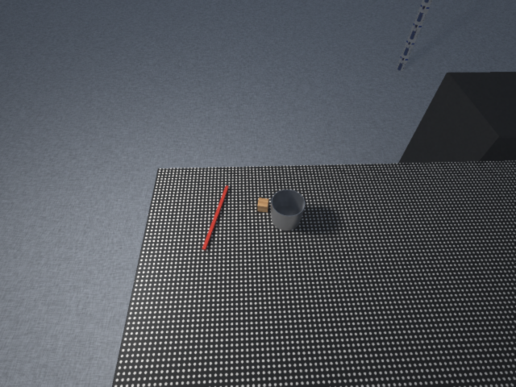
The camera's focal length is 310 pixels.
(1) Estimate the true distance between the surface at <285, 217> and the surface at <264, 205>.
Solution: 8.8 centimeters.
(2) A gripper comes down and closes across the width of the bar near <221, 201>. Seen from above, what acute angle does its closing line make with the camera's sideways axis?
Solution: 11°.
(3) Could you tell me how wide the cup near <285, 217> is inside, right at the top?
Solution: 8.0 centimeters.
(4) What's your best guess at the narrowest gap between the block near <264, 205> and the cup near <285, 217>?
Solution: 1.1 centimeters.
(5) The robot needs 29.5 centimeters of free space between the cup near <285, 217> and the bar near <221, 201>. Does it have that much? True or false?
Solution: False.
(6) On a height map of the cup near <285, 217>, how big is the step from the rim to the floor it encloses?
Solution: 6.7 centimeters.
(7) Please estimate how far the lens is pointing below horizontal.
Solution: 52°.
